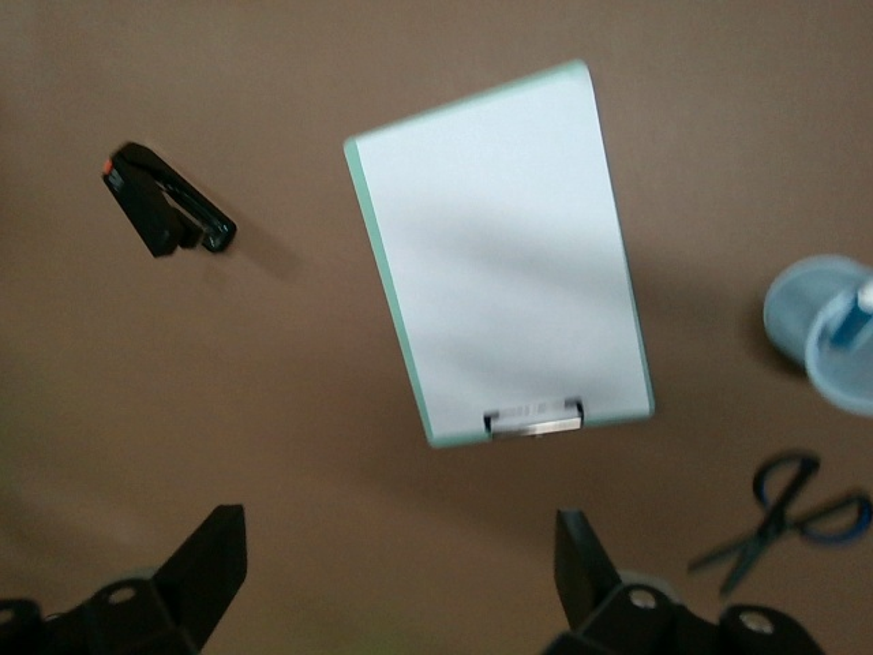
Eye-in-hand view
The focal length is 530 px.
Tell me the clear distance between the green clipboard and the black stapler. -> about 13.4 cm
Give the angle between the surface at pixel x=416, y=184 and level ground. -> about 0 deg
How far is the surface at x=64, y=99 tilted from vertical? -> about 90 deg
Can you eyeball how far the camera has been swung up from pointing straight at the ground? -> about 21 deg
